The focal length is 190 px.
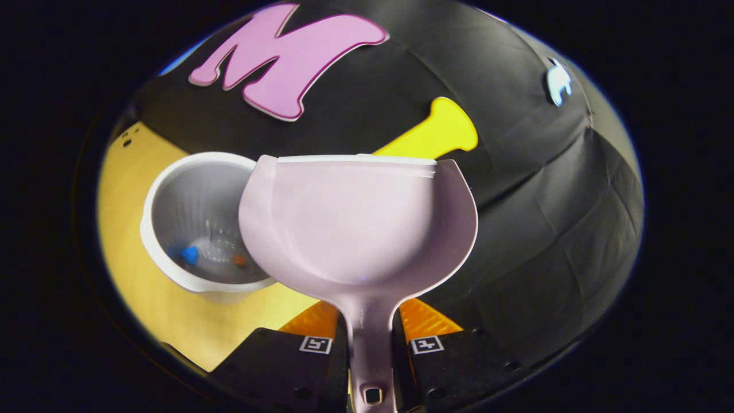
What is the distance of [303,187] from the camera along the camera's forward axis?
167mm

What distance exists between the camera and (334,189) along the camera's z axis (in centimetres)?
16.8

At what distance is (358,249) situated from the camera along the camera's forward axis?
0.485 ft

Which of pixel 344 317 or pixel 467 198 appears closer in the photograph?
pixel 344 317

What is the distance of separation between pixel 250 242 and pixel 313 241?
0.178ft

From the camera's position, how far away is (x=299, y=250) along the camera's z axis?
0.479ft

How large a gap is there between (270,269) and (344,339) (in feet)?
0.24

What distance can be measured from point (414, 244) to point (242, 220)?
0.14 metres

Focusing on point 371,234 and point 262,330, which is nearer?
point 262,330

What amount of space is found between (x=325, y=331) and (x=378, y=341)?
0.103 ft

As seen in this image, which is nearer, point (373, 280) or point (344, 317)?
point (344, 317)

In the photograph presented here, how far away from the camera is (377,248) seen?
0.484ft

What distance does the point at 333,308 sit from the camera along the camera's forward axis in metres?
0.10

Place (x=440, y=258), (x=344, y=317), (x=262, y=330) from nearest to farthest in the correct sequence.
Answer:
(x=262, y=330), (x=344, y=317), (x=440, y=258)

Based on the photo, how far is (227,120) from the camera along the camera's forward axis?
0.751 feet

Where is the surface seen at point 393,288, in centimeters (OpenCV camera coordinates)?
(1.8, 6.3, 12.1)

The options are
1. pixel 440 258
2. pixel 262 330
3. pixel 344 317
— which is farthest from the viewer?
pixel 440 258

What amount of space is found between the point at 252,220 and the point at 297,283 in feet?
0.23

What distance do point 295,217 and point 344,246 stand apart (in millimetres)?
54

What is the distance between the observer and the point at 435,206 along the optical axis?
0.16 metres

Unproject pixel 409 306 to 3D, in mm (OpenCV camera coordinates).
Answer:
(27, 69, 101)

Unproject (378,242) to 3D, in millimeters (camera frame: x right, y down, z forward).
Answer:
(8, 29, 150)

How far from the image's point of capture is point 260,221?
13.7 cm
